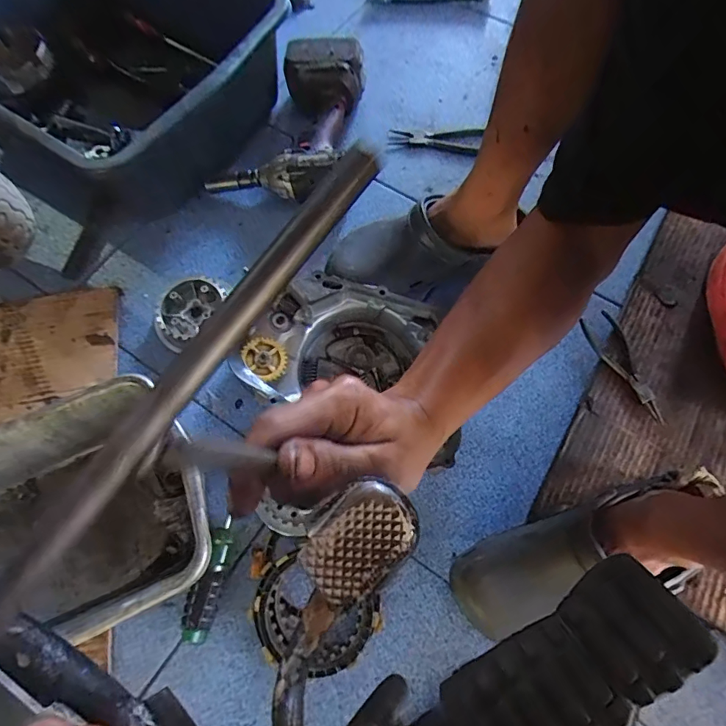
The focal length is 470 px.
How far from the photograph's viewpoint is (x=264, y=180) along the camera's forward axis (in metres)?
0.64

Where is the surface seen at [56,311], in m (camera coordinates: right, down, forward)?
(-0.398, -0.066, 0.605)

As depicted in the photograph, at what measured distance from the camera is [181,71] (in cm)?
80.2

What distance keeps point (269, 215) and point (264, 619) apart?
1.637 feet

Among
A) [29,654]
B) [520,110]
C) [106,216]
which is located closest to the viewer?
[29,654]

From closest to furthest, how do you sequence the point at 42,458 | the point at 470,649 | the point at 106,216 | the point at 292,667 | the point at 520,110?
the point at 292,667
the point at 520,110
the point at 470,649
the point at 42,458
the point at 106,216

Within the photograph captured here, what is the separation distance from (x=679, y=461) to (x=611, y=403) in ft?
0.29

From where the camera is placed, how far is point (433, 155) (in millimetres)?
693

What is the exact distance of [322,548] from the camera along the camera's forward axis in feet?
0.66

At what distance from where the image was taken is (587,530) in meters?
0.42

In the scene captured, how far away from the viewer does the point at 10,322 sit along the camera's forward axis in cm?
60.3

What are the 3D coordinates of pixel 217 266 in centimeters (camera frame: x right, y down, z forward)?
(-19.8, -13.1, 63.2)

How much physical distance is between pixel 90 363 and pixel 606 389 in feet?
2.06

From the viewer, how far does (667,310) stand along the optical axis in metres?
0.57

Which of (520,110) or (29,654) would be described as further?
(520,110)

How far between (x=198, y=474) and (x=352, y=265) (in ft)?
0.93

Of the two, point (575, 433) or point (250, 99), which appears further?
point (250, 99)

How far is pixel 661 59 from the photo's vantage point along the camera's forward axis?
355 millimetres

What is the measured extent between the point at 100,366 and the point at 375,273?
0.36 m

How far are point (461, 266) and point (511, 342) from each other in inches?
10.48

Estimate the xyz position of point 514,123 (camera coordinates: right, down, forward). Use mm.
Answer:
(136, -216, 421)

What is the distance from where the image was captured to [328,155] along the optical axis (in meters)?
0.62

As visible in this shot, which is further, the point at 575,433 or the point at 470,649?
the point at 575,433
